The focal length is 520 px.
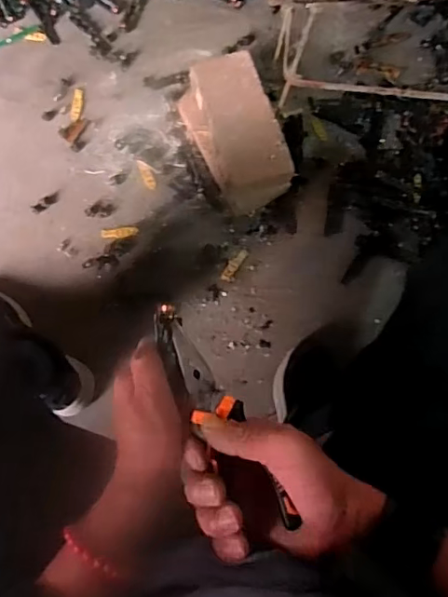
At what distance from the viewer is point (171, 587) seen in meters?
0.340

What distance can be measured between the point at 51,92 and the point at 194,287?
0.414 metres

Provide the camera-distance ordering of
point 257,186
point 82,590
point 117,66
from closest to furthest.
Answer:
point 82,590 → point 257,186 → point 117,66

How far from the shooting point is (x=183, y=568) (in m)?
0.344

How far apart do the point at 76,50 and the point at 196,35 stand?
0.209 metres

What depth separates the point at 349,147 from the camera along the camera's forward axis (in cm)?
85.4

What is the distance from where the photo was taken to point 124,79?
2.793 ft

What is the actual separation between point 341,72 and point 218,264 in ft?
1.288

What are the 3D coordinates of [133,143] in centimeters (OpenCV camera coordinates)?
(-15.1, -26.0, 84.5)

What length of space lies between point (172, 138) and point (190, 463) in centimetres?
61.2

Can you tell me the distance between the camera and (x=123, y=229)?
82.3cm

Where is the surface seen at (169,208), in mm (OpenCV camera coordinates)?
(-87, -147, 826)

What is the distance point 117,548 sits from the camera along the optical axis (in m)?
0.339

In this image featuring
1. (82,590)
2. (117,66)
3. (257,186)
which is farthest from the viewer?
(117,66)

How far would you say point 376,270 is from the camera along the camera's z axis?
2.707 feet

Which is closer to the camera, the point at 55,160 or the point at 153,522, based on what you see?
the point at 153,522

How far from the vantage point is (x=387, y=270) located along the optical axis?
0.822 m

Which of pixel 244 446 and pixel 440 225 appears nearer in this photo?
pixel 244 446

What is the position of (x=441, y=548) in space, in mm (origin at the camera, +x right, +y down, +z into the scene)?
(131, 151, 348)

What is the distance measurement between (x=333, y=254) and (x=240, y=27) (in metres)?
0.424

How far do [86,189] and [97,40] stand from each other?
0.269 metres

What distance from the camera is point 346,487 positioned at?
1.187 ft
